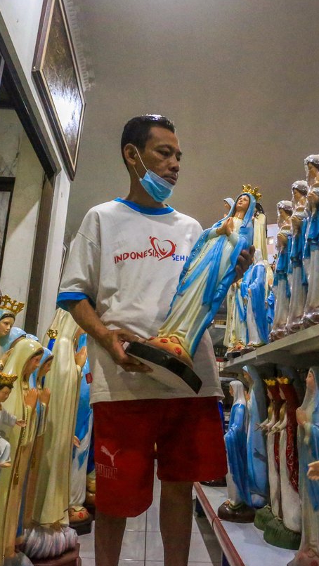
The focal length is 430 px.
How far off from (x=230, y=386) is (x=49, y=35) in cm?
190

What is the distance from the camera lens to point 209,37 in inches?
105

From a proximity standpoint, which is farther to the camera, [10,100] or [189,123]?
[189,123]

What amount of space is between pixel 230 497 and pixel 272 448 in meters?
0.40

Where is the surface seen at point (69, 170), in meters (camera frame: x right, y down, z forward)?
(-0.56, -0.70, 2.72)

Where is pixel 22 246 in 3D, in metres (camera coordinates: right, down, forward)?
(-0.72, -0.19, 2.27)

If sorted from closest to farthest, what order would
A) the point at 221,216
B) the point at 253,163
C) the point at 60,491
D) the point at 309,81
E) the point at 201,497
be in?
1. the point at 60,491
2. the point at 201,497
3. the point at 309,81
4. the point at 253,163
5. the point at 221,216

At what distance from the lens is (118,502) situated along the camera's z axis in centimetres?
83

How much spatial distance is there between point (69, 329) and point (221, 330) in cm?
181

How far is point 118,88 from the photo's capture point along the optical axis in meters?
3.04

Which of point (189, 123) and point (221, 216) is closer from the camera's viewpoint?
point (189, 123)

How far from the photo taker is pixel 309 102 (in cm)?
300

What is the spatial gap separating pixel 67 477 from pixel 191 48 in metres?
2.54

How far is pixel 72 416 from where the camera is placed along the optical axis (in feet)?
5.94

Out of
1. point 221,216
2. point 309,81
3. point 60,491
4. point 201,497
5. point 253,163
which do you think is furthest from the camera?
point 221,216

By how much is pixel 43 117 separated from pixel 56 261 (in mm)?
822

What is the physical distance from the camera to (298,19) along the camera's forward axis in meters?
2.48

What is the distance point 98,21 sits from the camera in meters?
2.58

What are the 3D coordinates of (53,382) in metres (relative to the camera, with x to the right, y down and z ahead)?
(-0.44, 0.41, 1.81)

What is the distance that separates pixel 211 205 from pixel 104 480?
371 centimetres

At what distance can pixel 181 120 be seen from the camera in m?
3.31

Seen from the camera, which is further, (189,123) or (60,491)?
(189,123)

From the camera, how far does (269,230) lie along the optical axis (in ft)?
8.91
